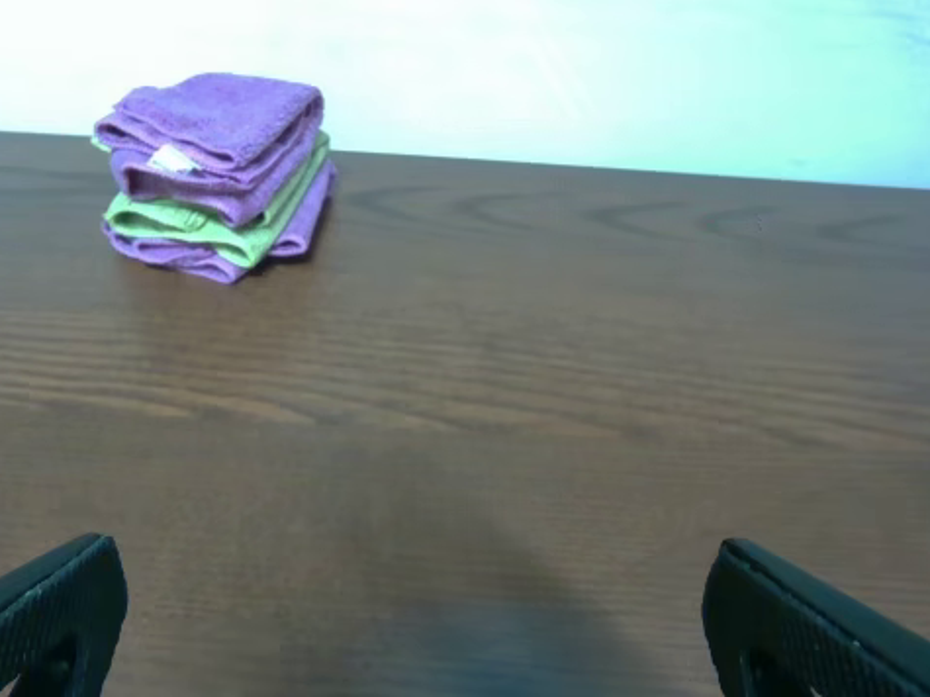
Looking at this frame, how far are the fingertips from the small white tag located at (167, 159)? Approximately 33.8 centimetres.
How far is the cloth located at (159, 218) beyond where the jaws currently end, along the gripper axis? Approximately 32.1 centimetres.
teleop check: sideways distance from claw to the cloth located at (159, 218)? 15.7 centimetres left.
